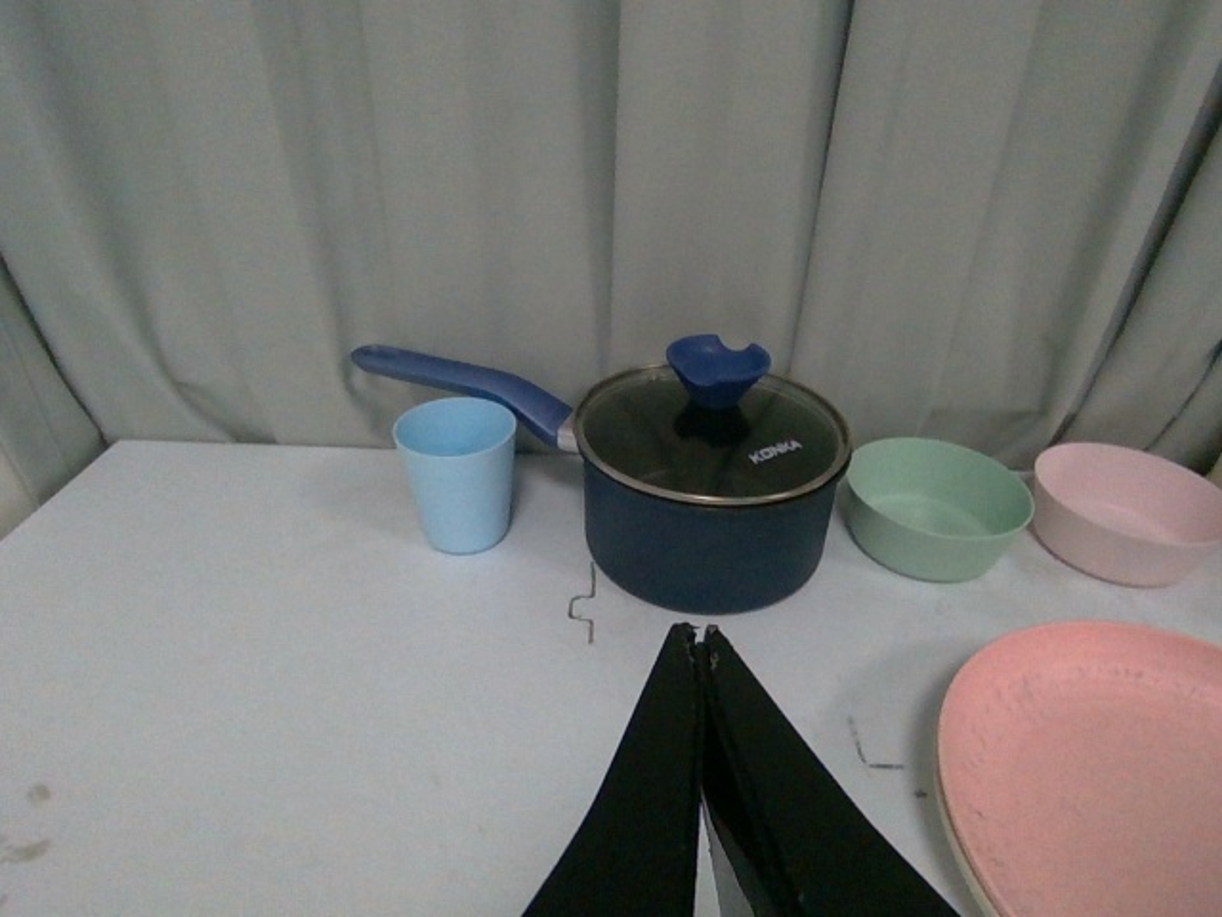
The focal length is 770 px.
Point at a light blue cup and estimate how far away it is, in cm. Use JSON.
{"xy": [455, 440], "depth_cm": 51.8}
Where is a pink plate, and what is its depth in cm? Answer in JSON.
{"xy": [1079, 730], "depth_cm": 38.0}
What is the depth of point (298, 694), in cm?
40.9
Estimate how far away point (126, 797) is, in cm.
35.7
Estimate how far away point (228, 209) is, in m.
0.476
